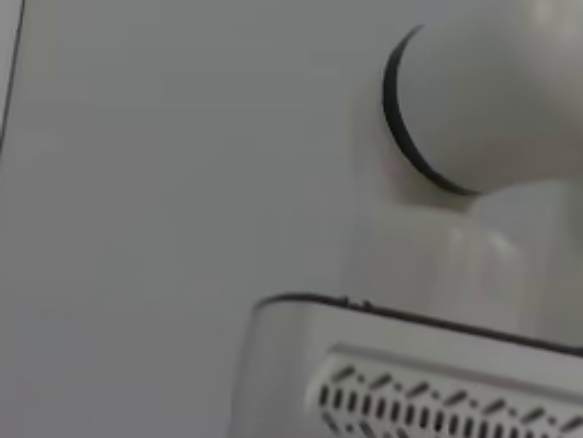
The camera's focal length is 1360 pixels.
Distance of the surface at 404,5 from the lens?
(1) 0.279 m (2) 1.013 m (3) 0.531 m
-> (2)
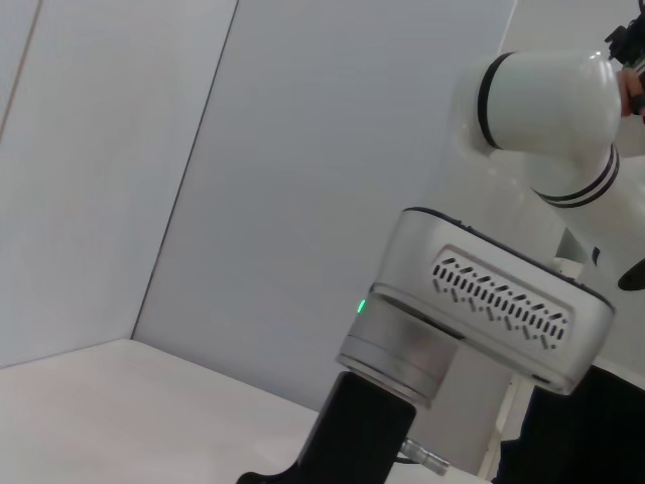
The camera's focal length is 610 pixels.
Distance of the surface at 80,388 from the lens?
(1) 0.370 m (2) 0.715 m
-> (2)
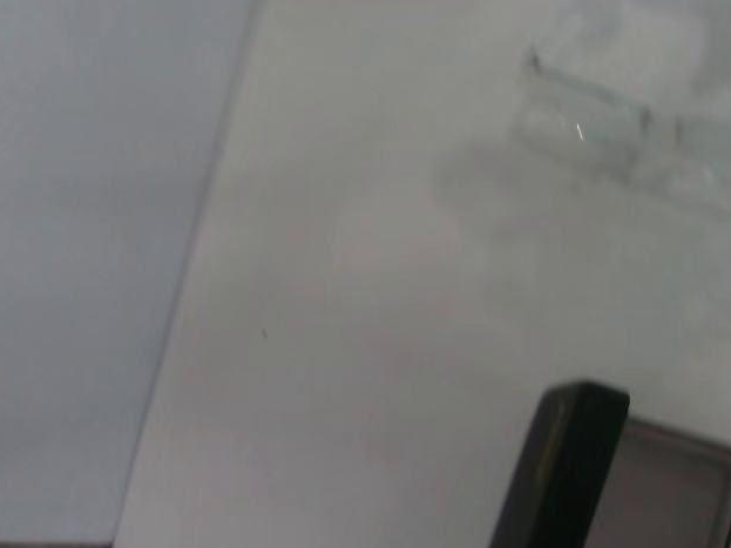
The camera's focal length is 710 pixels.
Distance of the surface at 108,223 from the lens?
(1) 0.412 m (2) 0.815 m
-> (1)
